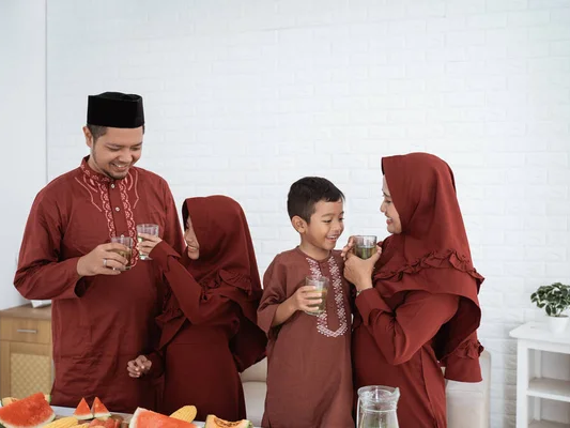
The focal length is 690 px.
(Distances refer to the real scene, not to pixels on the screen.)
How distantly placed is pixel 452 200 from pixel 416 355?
1.83ft

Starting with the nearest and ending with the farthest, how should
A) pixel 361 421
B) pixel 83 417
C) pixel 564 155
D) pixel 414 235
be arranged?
pixel 361 421 → pixel 83 417 → pixel 414 235 → pixel 564 155

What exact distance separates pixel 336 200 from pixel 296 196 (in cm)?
16

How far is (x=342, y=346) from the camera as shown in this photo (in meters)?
2.52

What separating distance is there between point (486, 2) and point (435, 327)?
2.74 m

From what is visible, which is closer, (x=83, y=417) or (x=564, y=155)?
(x=83, y=417)

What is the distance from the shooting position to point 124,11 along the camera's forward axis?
5265 mm

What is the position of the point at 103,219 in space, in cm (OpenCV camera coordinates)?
(-72, 2, 274)

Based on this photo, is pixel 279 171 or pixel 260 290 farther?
pixel 279 171

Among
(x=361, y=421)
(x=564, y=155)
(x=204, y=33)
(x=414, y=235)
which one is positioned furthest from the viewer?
(x=204, y=33)

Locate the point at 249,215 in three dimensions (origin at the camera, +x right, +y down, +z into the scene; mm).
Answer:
(-252, 11, 4916)

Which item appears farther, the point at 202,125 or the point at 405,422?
the point at 202,125

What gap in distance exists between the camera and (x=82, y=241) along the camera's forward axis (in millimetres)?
2717

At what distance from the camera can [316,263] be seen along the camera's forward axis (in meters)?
2.64

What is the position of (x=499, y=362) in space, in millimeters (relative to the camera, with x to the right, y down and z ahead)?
(1372, 945, 4416)

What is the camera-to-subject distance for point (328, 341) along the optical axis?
2.52 meters

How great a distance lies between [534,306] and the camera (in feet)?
14.3

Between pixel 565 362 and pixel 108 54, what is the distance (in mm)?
3916

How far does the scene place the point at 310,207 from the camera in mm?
2648

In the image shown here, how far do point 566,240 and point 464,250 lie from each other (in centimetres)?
218

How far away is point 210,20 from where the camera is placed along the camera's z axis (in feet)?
16.5

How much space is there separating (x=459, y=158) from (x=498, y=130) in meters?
0.30

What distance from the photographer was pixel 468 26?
438 centimetres
